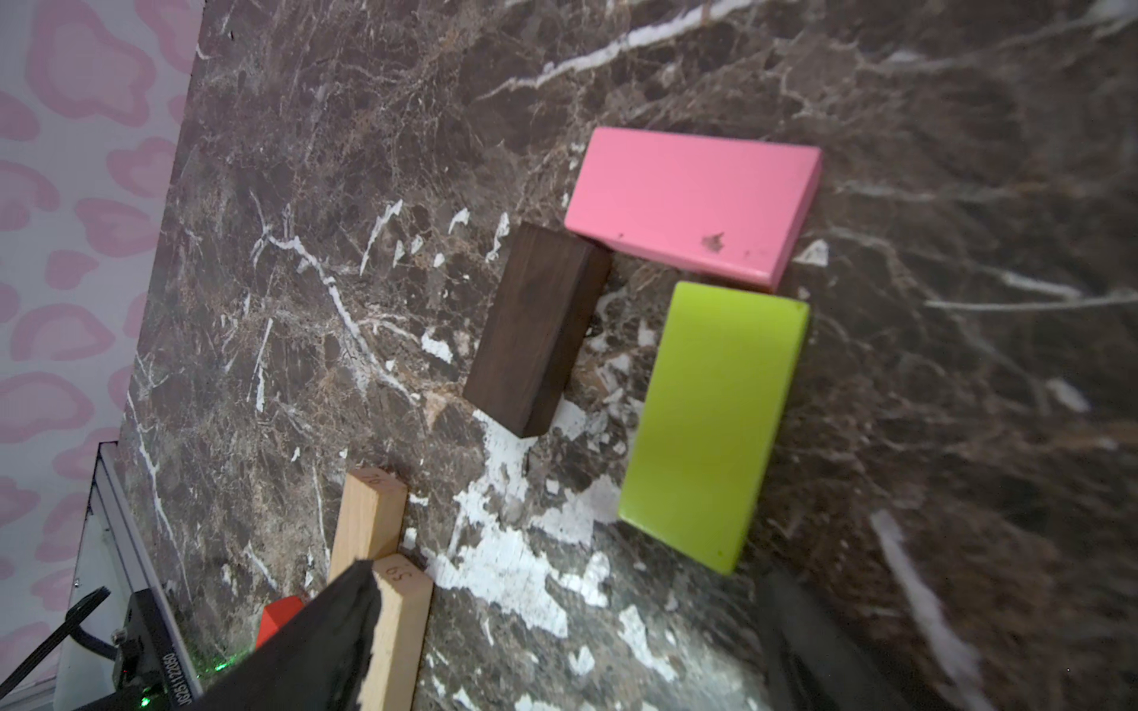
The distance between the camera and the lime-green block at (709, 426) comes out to 9cm.
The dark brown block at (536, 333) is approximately 3cm in width.
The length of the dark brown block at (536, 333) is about 6cm.
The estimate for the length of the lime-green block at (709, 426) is 6cm.
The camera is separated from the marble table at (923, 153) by 9cm.
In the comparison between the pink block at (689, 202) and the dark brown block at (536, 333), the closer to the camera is the pink block.
